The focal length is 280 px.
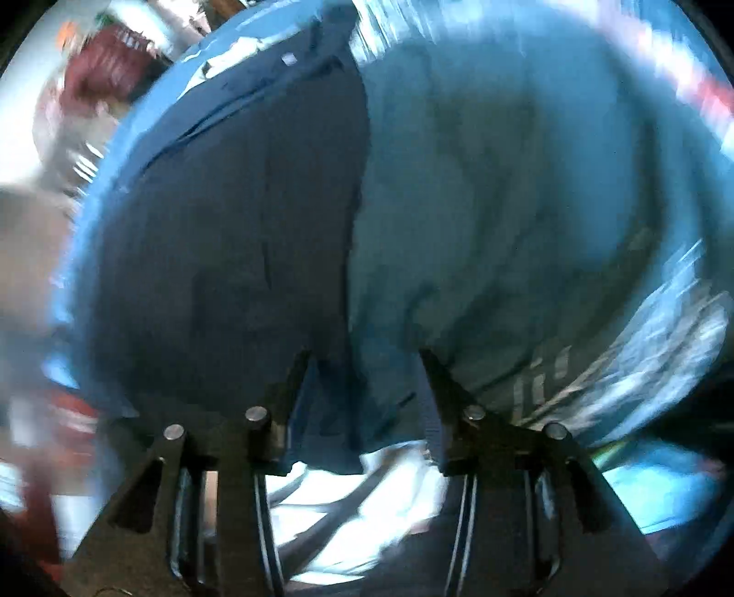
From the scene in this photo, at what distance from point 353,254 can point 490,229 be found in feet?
0.25

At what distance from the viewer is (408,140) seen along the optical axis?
0.17 meters

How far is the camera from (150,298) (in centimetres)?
21.6

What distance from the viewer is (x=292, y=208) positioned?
0.608ft

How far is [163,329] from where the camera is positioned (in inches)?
7.96

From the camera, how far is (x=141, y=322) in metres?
0.21

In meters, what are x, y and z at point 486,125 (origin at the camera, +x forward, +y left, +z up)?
(0.151, -0.082, 0.112)

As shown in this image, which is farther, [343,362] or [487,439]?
[343,362]

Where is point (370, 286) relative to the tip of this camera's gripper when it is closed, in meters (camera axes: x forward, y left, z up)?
(0.021, -0.003, 0.040)

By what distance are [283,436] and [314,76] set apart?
0.978 ft

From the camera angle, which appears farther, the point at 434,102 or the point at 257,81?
the point at 257,81

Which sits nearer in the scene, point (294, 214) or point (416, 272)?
point (416, 272)

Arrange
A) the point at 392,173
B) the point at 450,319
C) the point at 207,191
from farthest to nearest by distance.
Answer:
the point at 207,191 → the point at 392,173 → the point at 450,319

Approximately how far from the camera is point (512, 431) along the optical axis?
0.07m

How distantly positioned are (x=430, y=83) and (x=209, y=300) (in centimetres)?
24.4

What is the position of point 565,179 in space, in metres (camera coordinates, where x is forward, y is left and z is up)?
(0.124, -0.118, 0.066)

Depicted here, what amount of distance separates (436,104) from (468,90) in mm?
31

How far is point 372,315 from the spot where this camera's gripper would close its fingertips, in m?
0.03

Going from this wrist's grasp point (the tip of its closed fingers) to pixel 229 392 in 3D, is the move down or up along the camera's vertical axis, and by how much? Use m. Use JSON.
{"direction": "down", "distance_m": 0.029}

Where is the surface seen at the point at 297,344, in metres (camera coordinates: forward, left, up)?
(0.157, 0.037, -0.028)

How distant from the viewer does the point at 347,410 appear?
0.14m

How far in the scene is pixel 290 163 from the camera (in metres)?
0.20

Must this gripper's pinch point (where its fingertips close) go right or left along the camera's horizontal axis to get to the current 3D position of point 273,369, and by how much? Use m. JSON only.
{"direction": "left", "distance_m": 0.054}

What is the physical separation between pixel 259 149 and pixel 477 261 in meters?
0.21

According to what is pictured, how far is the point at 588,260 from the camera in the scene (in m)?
0.11

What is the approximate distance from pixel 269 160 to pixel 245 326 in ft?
0.46

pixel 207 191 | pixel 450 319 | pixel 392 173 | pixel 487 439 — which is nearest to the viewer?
pixel 487 439
